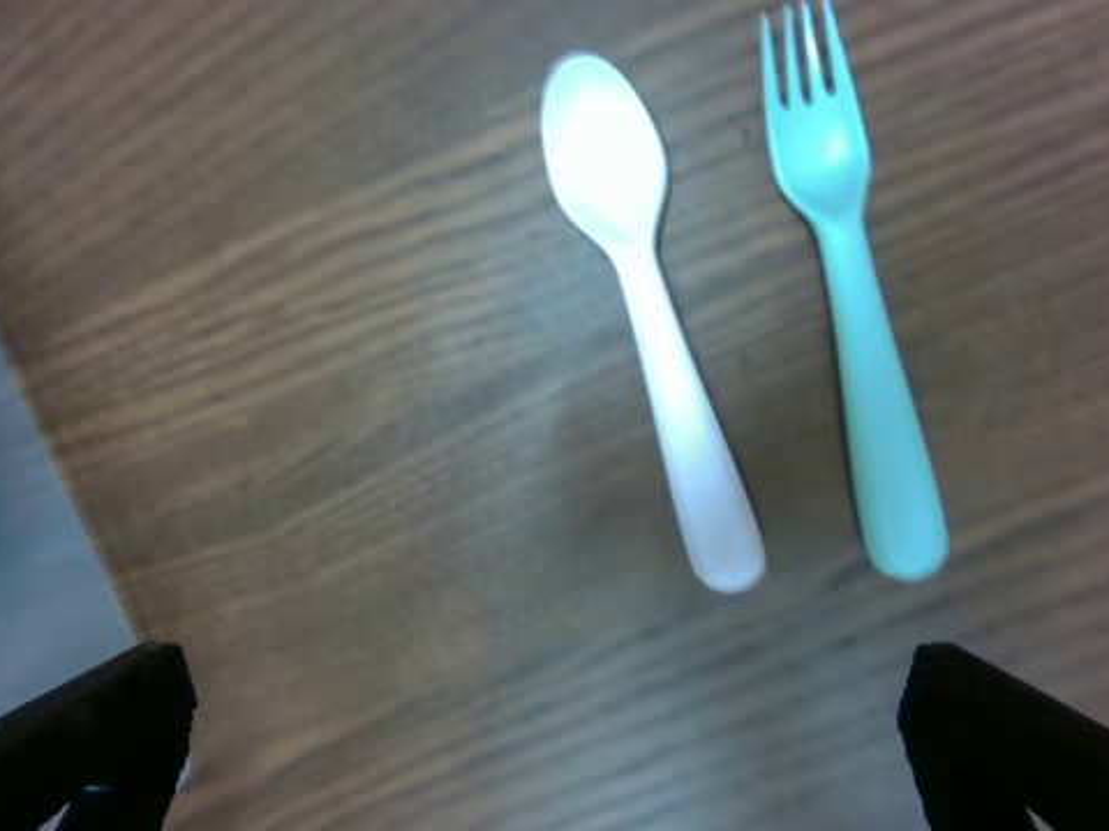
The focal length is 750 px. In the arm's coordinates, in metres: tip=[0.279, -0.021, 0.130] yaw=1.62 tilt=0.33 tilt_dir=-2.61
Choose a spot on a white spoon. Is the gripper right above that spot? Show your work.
White spoon: at (601, 141)
Going straight down, the gripper lands at: (609, 466)
Error right in the picture ≈ -0.003 m
Error up in the picture ≈ 0.094 m
Picture right, in the arm's axes = (cos(yaw), sin(yaw)) = (cos(1.62), sin(1.62)) = (-0.049, 0.999)
Picture up, in the arm's axes = (-sin(yaw), cos(yaw)) = (-0.999, -0.049)
Move = error right × picture right + error up × picture up = -0.003 × (-0.049, 0.999) + 0.094 × (-0.999, -0.049) = (-0.094, -0.008) m
Target = tip + move = (0.279, -0.021) + (-0.094, -0.008) = (0.185, -0.029) m
Length of the move = √((-0.094)² + (-0.008)²) = 0.094 m
Lined up (within 0.02 m)? 0.094 ≥ 0.02, so no
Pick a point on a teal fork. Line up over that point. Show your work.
Teal fork: at (812, 114)
Going straight down, the gripper lands at: (609, 466)
Error right in the picture ≈ 0.054 m
Error up in the picture ≈ 0.101 m
Picture right, in the arm's axes = (cos(yaw), sin(yaw)) = (cos(1.62), sin(1.62)) = (-0.049, 0.999)
Picture up, in the arm's axes = (-sin(yaw), cos(yaw)) = (-0.999, -0.049)
Move = error right × picture right + error up × picture up = 0.054 × (-0.049, 0.999) + 0.101 × (-0.999, -0.049) = (-0.104, 0.049) m
Target = tip + move = (0.279, -0.021) + (-0.104, 0.049) = (0.175, 0.028) m
Length of the move = √((-0.104)² + 0.049²) = 0.115 m
Lined up already (within 0.02 m)? 0.115 ≥ 0.02, so no
